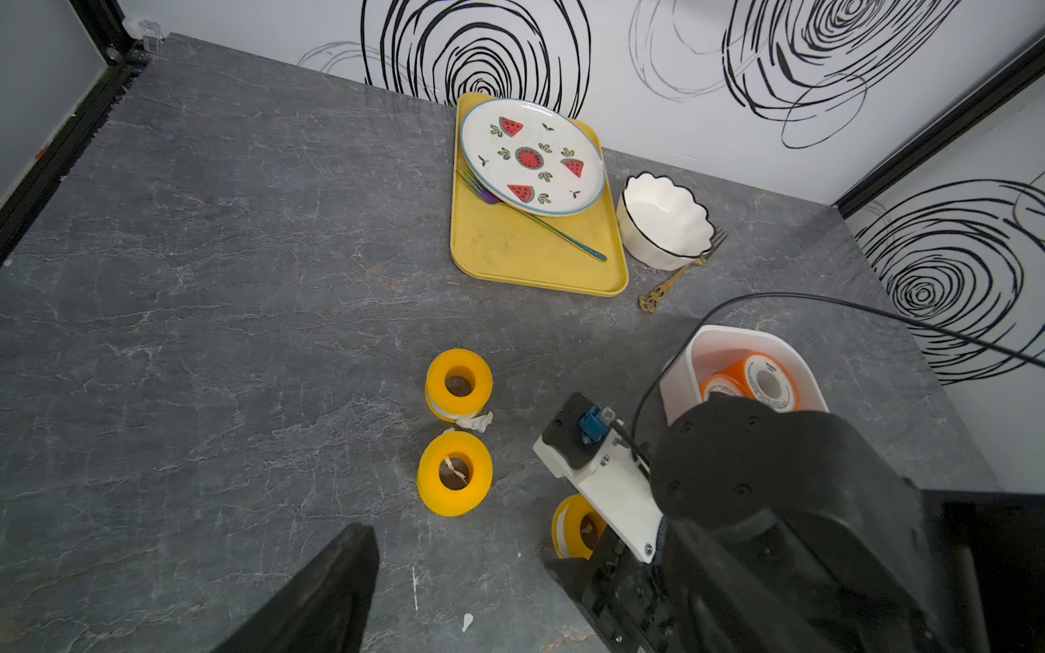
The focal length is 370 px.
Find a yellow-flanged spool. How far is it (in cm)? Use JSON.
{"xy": [462, 363], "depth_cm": 32.9}
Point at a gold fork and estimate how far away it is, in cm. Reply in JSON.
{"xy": [651, 300], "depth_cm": 46.3}
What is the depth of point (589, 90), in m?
0.548
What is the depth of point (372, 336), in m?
0.342
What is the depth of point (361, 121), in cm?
46.0
